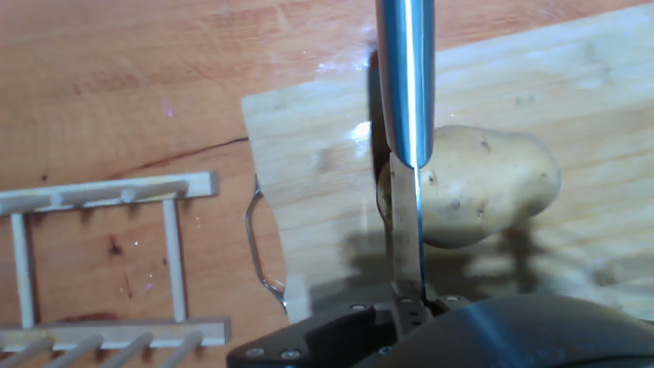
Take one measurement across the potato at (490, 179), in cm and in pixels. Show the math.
Actual size ≈ 7.1 cm
Opposite edges: (490, 130), (490, 234)
Size in the image = 234 − 130 = 104 px
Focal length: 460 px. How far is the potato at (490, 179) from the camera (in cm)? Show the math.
Distance from the camera = focal length × actual size / size in the image = 460 × 7.1 / 104 = 31.4 cm
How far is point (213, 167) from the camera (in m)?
0.39
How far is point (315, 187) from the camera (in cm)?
37.0
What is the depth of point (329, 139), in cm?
36.8
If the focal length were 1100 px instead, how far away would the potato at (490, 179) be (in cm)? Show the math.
Distance from the camera = focal length × actual size / size in the image = 1100 × 7.1 / 104 = 75.1 cm
